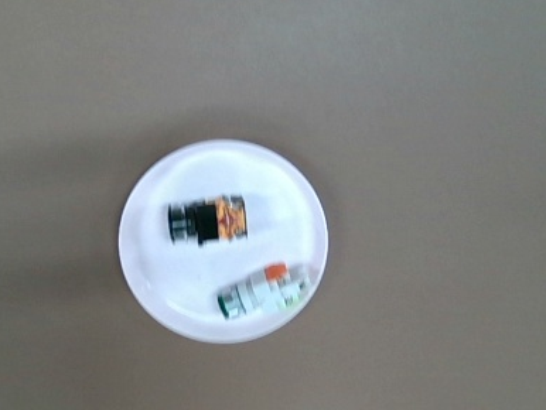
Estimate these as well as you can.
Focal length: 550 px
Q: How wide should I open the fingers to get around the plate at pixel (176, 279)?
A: About 185 mm.
